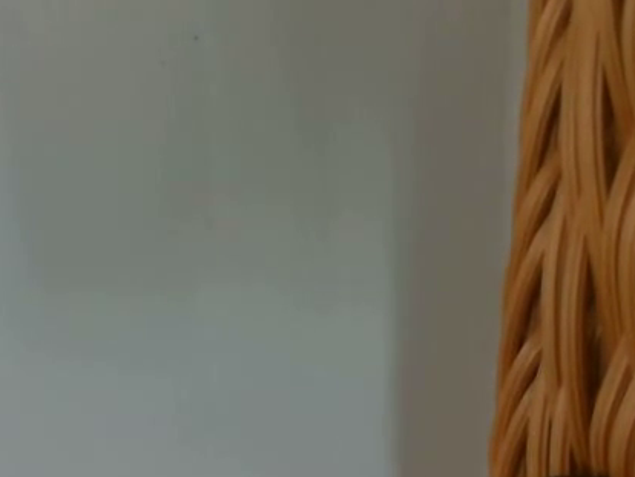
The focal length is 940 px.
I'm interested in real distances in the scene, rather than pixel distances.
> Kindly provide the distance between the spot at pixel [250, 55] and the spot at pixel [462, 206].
6.7 centimetres
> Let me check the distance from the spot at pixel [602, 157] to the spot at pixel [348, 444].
12.1 centimetres
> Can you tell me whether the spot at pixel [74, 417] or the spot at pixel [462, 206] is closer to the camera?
the spot at pixel [74, 417]
